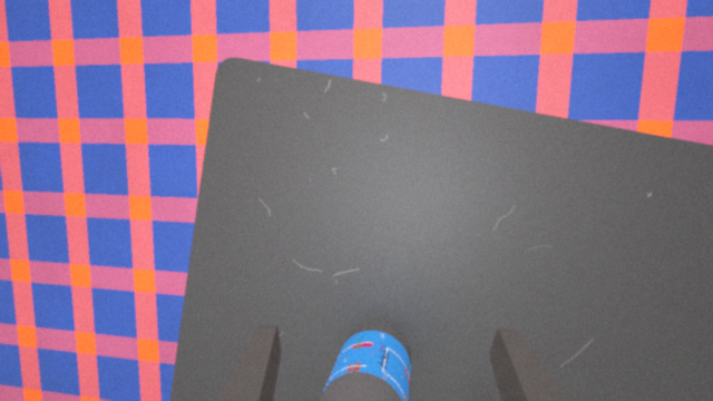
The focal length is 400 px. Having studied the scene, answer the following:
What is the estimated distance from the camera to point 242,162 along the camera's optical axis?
28.2cm

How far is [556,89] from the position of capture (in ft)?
0.79

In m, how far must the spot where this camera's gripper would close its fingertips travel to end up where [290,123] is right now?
0.18

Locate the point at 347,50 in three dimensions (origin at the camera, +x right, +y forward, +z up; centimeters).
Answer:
(-0.6, 26.0, 9.8)

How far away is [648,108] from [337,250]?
21.0cm

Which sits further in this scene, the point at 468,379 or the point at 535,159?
the point at 468,379

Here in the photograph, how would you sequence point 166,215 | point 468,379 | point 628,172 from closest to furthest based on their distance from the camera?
point 628,172
point 468,379
point 166,215

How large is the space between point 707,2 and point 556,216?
14.2cm

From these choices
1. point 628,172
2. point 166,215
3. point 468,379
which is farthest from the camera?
point 166,215

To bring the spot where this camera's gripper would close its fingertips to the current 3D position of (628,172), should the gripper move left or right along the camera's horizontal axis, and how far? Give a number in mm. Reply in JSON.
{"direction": "right", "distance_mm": 154}

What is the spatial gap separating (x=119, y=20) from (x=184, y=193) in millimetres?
131

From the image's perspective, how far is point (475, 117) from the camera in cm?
25.1

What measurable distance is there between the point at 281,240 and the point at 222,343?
96 millimetres

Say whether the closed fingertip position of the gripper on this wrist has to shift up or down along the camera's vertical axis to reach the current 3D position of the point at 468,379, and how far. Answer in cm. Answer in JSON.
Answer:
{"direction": "down", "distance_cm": 7.8}

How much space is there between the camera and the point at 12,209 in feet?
1.06

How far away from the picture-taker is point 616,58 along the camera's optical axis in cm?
23.3

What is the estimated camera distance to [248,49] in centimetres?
27.1

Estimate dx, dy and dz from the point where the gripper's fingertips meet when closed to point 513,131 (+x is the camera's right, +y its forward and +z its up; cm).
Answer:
(8.8, 12.2, 8.7)

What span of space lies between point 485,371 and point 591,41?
0.716 feet

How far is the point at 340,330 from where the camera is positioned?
0.934 feet

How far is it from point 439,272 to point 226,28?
22.0cm

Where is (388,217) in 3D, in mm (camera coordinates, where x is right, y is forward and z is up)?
(21, 268, -12)

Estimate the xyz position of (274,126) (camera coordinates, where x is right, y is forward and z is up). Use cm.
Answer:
(-5.6, 27.4, 5.1)

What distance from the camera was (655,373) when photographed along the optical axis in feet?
0.82

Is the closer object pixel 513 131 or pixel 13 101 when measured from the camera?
pixel 513 131

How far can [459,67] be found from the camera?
0.25 meters

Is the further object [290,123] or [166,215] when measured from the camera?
[166,215]
